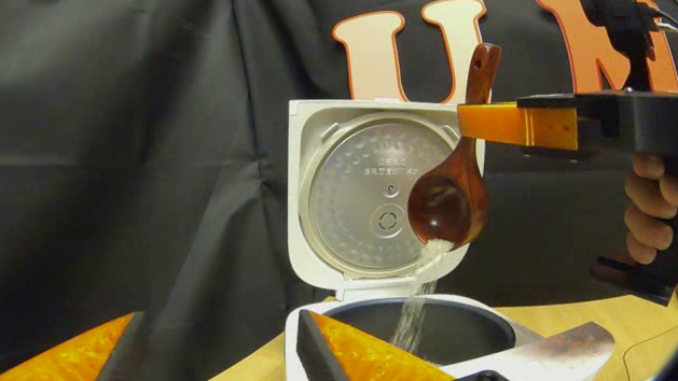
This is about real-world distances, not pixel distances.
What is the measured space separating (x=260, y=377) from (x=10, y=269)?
457 millimetres

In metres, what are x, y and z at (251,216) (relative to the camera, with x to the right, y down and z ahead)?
(-0.220, 0.078, 0.856)

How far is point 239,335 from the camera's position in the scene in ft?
2.624

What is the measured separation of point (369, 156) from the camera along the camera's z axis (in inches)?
15.96

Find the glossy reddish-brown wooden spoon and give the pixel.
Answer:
[450,200]

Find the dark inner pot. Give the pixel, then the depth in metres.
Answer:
[452,323], 0.382 metres

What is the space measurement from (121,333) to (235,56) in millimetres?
987

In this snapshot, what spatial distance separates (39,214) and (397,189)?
56.0 centimetres

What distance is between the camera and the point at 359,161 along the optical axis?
1.329 feet

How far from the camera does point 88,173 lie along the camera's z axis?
1.643 ft

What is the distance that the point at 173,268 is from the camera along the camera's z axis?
2.205 ft

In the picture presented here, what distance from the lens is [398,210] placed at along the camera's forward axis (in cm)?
42.7

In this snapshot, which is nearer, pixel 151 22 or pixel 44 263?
pixel 44 263

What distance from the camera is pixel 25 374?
0.058 meters

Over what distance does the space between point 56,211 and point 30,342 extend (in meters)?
0.296

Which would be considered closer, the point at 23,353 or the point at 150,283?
the point at 23,353

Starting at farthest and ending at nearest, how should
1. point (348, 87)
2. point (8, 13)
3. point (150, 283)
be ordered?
point (348, 87) → point (150, 283) → point (8, 13)

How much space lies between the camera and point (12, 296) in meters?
0.352

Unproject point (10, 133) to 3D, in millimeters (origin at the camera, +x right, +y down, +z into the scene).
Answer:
(-515, -99, 356)
